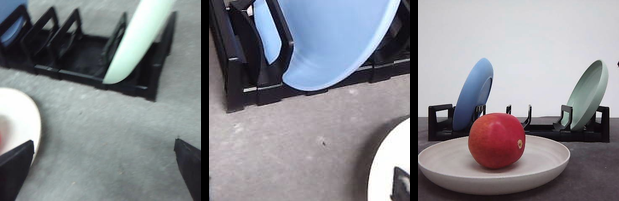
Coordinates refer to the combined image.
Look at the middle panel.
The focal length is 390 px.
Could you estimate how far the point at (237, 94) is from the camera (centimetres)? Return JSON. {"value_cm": 34.6}
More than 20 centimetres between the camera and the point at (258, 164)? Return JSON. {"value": true}
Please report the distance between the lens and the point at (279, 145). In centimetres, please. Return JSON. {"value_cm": 35.5}
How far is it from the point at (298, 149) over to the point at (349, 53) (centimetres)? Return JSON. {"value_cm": 10.3}
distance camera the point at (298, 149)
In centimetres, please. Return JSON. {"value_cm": 35.6}
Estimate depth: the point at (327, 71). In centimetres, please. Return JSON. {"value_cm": 32.9}
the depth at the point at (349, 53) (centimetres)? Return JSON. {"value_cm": 31.2}
